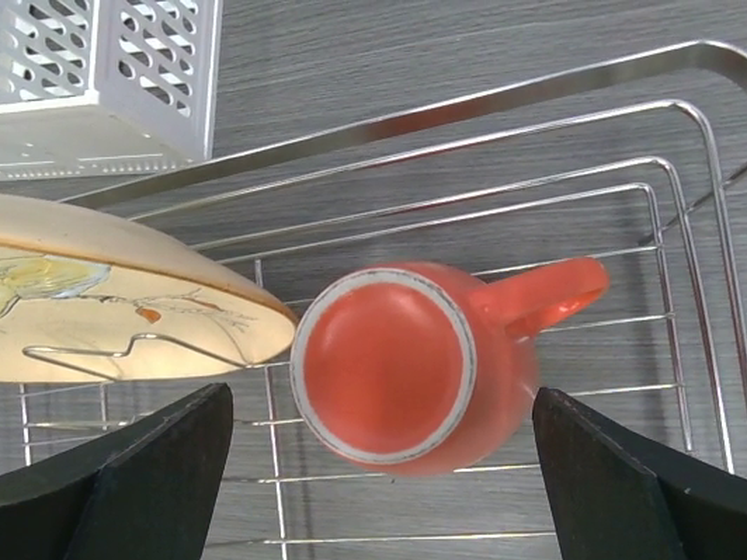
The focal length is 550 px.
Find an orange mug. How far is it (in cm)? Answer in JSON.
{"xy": [389, 369], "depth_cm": 15.7}
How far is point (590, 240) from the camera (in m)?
0.266
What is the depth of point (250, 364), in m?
0.282
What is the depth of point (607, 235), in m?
0.263
